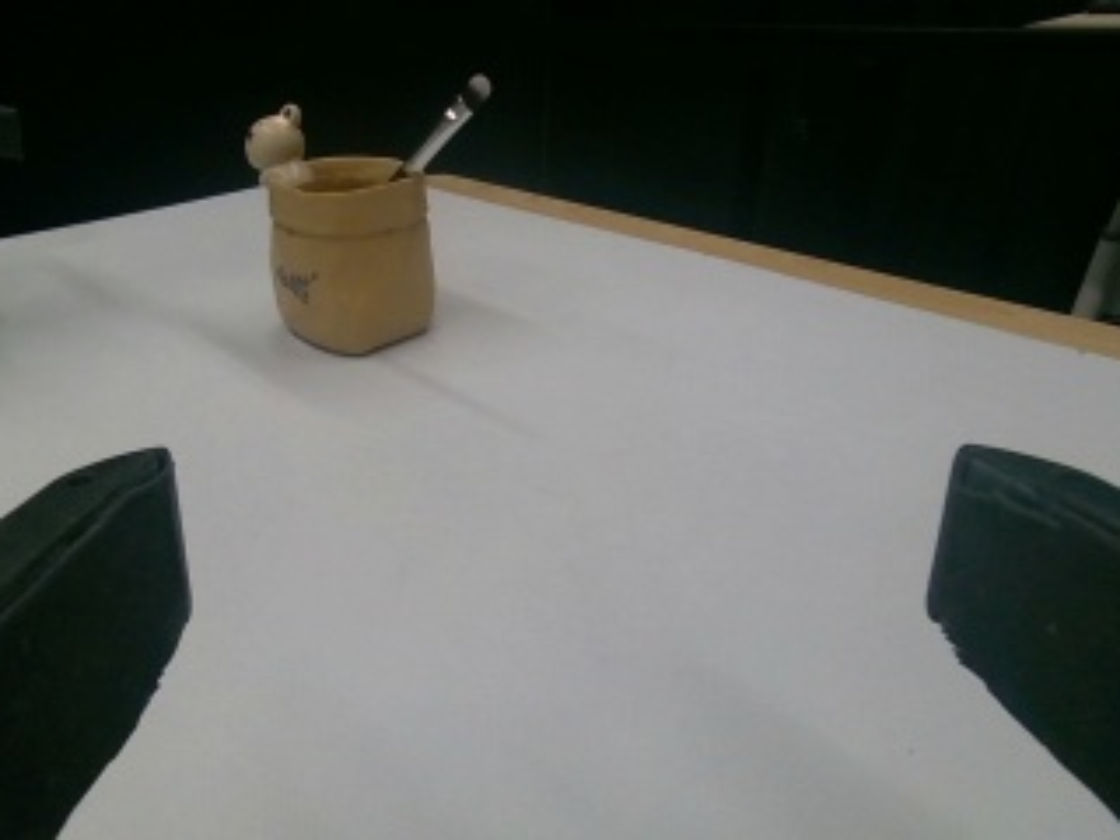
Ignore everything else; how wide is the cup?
7.5 cm
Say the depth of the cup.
33.1 cm
